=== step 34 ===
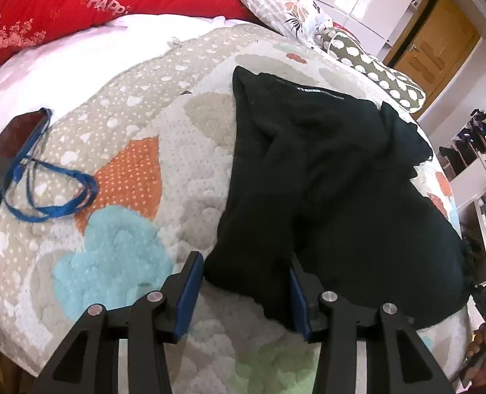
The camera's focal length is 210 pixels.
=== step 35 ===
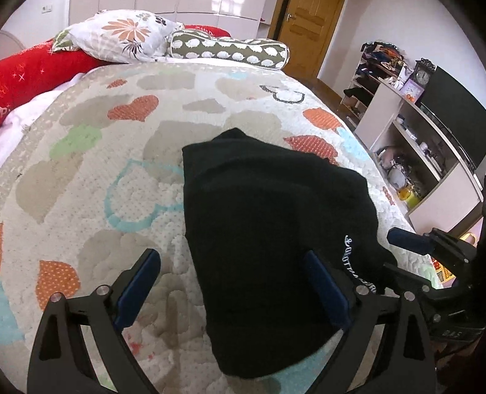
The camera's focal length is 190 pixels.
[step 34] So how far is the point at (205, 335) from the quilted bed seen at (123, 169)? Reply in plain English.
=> Straight-line distance, the point at (205, 335) to the quilted bed seen at (123, 169): 131 millimeters.
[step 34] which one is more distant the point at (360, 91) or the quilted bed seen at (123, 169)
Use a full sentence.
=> Between the quilted bed seen at (123, 169) and the point at (360, 91), the one that lies farther from the camera is the point at (360, 91).
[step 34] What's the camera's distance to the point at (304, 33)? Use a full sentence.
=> The photo places the point at (304, 33) at a depth of 480 millimeters.
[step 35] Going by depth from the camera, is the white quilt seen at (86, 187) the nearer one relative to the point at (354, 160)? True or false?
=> True.
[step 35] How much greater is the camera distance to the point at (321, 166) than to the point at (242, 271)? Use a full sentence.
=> From the camera, the point at (321, 166) is more distant than the point at (242, 271) by 59 millimeters.
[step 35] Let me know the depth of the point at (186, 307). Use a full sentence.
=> Seen from the camera, the point at (186, 307) lies at a depth of 119 millimeters.
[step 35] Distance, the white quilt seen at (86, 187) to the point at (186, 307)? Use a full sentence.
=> The estimated distance from the point at (186, 307) to the white quilt seen at (86, 187) is 160 millimeters.
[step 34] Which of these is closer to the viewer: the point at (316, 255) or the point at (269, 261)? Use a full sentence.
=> In the depth comparison of the point at (316, 255) and the point at (269, 261), the closer one is the point at (269, 261).
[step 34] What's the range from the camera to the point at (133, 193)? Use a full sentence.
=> Looking through the camera, the point at (133, 193) is about 136 millimeters away.
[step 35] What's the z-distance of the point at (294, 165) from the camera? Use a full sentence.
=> Measured from the camera, the point at (294, 165) is 156 millimeters away.
